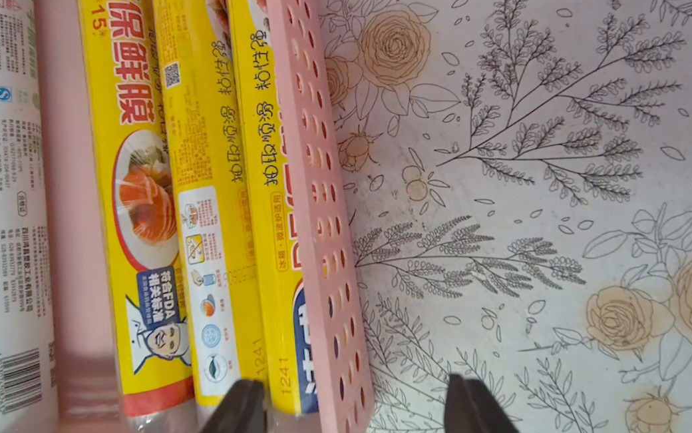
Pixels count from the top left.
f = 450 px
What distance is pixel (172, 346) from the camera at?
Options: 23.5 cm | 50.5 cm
23.5 cm
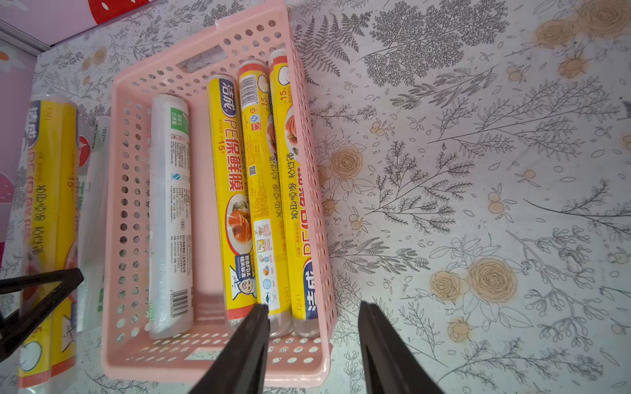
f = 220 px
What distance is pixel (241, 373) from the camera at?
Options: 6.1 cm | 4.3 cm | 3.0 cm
6.1 cm
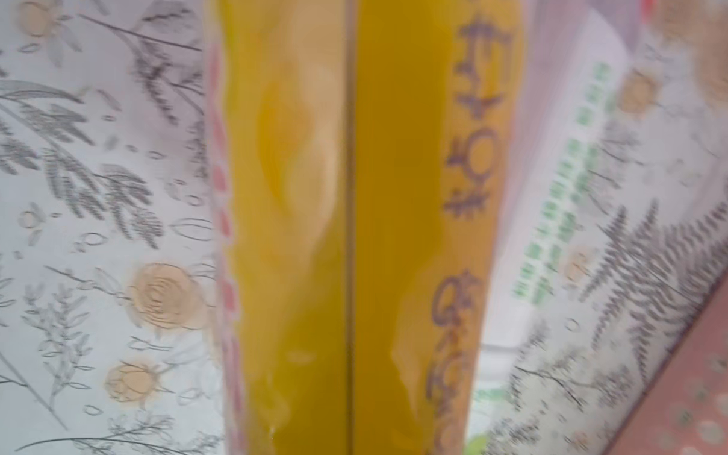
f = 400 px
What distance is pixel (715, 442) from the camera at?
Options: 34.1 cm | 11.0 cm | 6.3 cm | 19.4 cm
19.4 cm
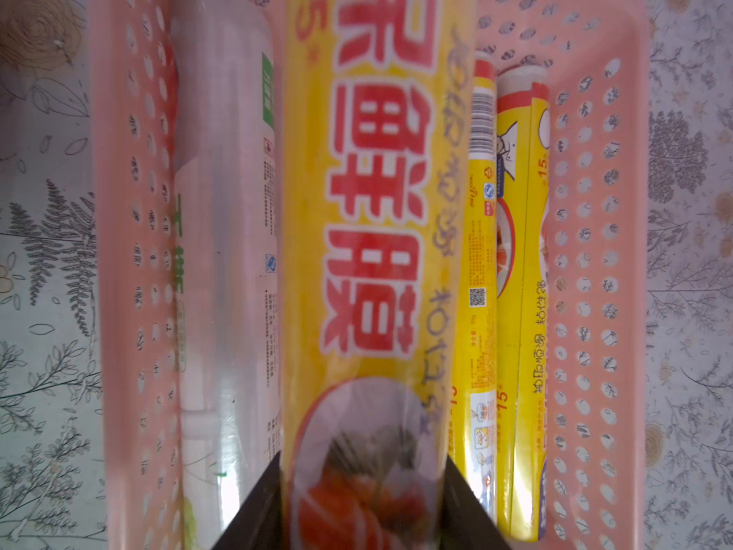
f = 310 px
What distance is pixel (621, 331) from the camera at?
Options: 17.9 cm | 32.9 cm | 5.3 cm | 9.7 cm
17.9 cm
